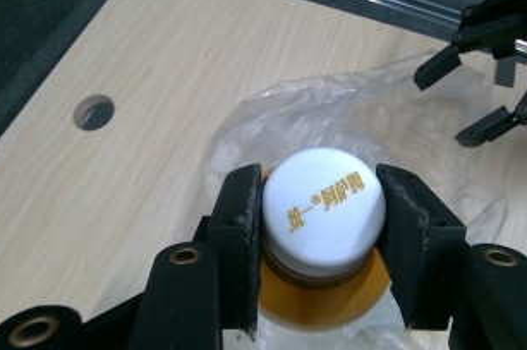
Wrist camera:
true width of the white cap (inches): 1.2
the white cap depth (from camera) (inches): 3.5
